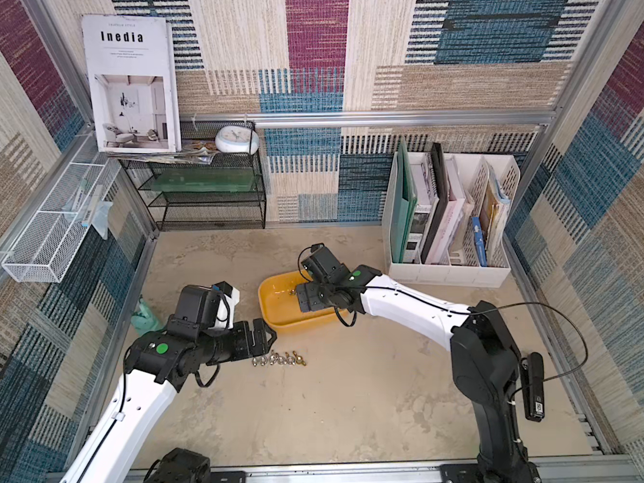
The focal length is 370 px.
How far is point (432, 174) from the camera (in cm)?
94.8
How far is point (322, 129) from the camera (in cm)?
101.0
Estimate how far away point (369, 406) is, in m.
0.863
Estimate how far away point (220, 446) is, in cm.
81.2
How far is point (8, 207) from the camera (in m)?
0.690
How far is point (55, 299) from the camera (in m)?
0.811
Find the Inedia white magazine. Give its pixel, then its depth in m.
(136, 108), 0.800 m
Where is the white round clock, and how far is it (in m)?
(228, 138), 0.918 m
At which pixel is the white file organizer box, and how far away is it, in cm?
(453, 215), 95.8 cm
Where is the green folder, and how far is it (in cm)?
(404, 208), 85.6 cm
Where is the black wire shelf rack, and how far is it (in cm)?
(176, 187), 95.1 cm
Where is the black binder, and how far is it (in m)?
(436, 149), 0.972 m
